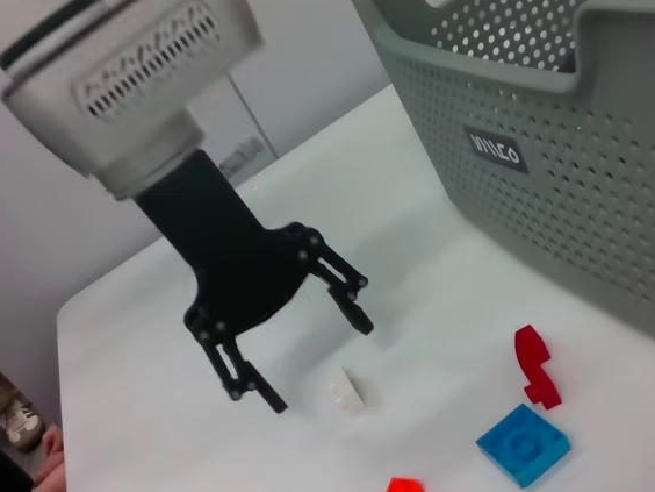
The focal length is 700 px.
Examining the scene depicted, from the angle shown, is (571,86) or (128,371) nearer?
(571,86)

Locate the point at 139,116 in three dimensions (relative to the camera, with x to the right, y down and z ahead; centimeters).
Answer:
(-8.4, -5.8, 31.9)

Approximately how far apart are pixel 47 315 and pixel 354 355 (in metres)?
0.471

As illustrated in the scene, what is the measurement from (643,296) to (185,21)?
0.247m

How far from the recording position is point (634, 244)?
12.43 inches

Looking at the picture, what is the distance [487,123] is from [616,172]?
88 mm

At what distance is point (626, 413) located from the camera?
336mm

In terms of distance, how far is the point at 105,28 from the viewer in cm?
30.0

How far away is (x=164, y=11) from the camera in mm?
303

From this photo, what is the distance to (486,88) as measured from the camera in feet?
1.117

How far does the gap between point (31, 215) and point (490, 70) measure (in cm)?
58.1

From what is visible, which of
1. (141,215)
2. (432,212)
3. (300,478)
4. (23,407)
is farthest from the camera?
(23,407)

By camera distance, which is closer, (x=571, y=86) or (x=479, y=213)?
(x=571, y=86)

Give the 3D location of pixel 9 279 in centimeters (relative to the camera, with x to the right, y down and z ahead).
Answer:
(-34.3, 3.6, 77.2)

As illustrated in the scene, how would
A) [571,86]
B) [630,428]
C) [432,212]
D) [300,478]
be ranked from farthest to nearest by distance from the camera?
[432,212] → [300,478] → [630,428] → [571,86]

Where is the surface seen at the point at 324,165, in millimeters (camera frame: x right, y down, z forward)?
(-3, -84, 732)

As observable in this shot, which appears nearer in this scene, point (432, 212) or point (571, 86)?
point (571, 86)

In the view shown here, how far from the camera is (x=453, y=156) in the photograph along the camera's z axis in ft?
1.492

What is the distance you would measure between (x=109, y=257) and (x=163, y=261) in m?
0.091

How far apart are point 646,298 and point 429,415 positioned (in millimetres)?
132

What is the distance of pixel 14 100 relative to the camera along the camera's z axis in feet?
1.002

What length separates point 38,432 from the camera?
214.7 centimetres

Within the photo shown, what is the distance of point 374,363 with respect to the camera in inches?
17.85
